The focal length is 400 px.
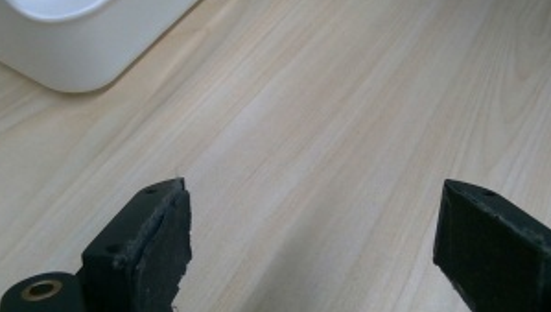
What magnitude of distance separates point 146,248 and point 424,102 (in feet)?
0.633

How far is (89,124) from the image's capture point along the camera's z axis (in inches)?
7.23

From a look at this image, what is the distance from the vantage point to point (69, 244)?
0.153 metres

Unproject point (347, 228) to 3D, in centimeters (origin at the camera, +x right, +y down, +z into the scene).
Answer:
(3.2, 3.2, 17.6)

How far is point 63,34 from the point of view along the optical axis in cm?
16.4

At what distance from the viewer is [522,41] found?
271 millimetres

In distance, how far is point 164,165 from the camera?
179 millimetres

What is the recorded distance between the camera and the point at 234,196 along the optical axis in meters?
0.176

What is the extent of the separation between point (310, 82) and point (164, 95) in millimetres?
77

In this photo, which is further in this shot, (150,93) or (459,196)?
(150,93)

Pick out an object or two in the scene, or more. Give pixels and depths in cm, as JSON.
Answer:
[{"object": "tray", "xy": [72, 43], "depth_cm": 17.0}]

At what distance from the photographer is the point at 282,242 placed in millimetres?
168

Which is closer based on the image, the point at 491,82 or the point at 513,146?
the point at 513,146

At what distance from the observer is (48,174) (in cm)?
16.7

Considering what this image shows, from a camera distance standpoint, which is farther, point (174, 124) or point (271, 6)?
point (271, 6)

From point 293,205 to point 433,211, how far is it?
6.8cm

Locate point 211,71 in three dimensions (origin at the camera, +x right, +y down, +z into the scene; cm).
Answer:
(-3.4, -4.4, 21.2)

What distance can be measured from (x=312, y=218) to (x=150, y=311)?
0.111m
